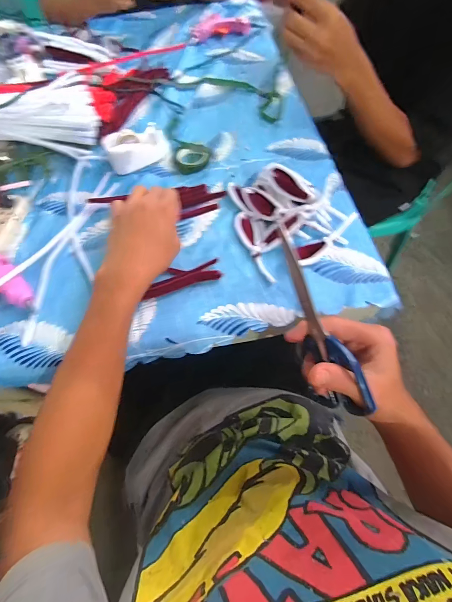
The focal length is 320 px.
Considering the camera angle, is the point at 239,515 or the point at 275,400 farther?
the point at 275,400

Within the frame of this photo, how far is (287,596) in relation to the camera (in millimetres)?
238

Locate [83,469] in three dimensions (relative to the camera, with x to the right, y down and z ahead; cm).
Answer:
(-14.3, 16.9, 31.9)

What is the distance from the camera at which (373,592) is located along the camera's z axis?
0.223 m

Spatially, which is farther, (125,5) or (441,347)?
(441,347)

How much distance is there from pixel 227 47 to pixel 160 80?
19.7 cm

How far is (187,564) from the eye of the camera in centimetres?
32.0

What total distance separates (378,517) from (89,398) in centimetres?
31.0

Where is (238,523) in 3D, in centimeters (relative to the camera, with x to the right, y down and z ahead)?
(1.3, 24.4, 34.8)

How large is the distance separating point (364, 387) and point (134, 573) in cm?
28.8

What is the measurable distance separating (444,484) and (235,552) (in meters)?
0.218

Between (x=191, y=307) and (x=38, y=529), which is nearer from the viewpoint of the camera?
(x=38, y=529)

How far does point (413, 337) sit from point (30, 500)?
1119 mm

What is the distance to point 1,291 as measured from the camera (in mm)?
409

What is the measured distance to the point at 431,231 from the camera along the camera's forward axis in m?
1.223

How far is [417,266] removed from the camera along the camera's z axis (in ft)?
4.102

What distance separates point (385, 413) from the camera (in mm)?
293

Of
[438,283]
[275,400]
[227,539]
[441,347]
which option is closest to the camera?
[227,539]

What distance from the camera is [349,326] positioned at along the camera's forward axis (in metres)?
0.291

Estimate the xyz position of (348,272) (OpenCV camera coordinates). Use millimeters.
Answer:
(161, -37, 417)

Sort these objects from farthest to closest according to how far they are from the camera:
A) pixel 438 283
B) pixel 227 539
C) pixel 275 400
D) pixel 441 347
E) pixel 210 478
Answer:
pixel 438 283 → pixel 441 347 → pixel 275 400 → pixel 210 478 → pixel 227 539

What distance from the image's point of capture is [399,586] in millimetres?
224

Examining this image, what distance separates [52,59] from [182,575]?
3.184ft
